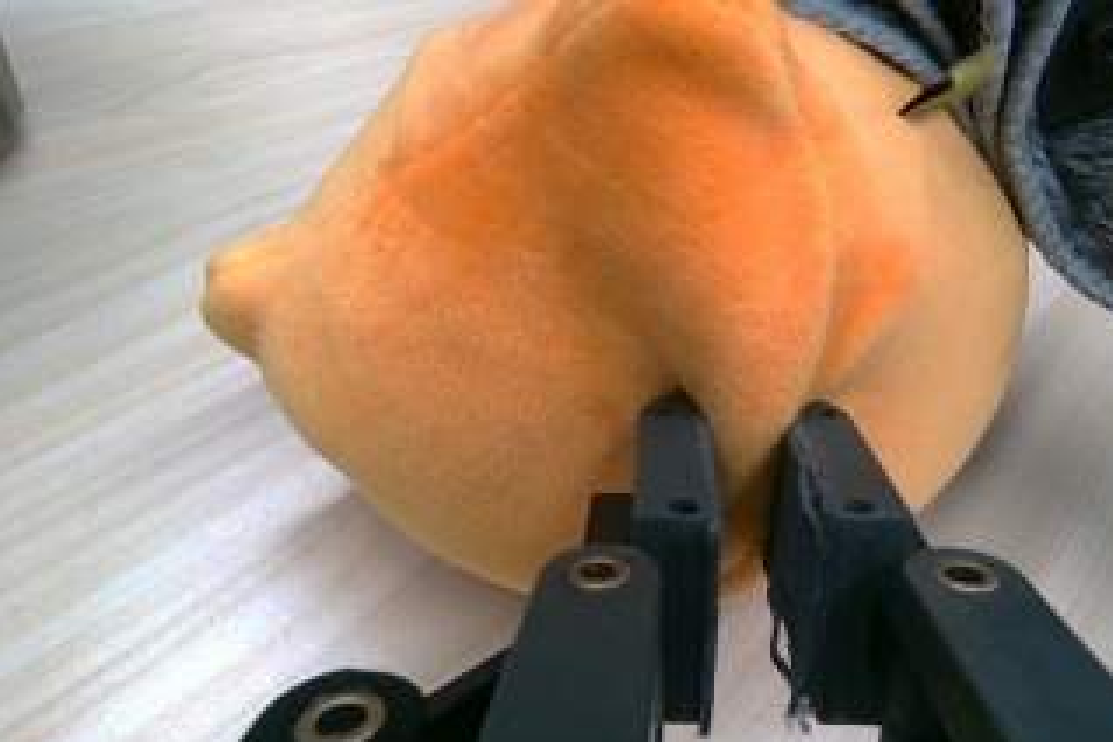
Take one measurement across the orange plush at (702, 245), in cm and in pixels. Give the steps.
True span ≈ 10.2 cm
Edges: (415, 537), (882, 63)
Apparent span = √((882 - 415)² + (537 - 63)²) = 665 px
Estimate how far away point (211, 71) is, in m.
0.25
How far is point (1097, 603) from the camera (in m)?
0.20
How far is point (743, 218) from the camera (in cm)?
9.0
